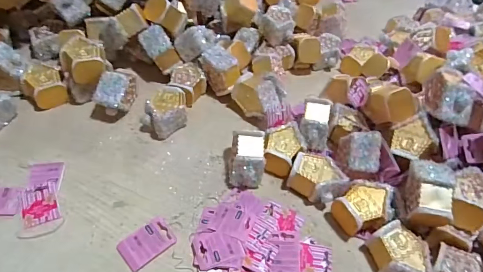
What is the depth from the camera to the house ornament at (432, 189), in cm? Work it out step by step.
Edges: (429, 160), (429, 226)
Real span across the view ≈ 8.9 cm
Span in pixels = 226 - 160 = 66 px
Focal length ≈ 350 px
Distance = focal length · real span / span in pixels = 350 · 8.9 / 66 = 47.2 cm
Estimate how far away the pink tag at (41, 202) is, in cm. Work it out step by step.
Edges: (35, 185), (43, 224)
Real span across the view ≈ 5.6 cm
Span in pixels = √((43 - 35)² + (224 - 185)²) = 40 px
Distance = focal length · real span / span in pixels = 350 · 5.6 / 40 = 49.0 cm
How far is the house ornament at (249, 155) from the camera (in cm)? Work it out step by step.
Edges: (250, 130), (245, 187)
Real span across the view ≈ 8.8 cm
Span in pixels = √((250 - 245)² + (187 - 130)²) = 57 px
Distance = focal length · real span / span in pixels = 350 · 8.8 / 57 = 54.0 cm
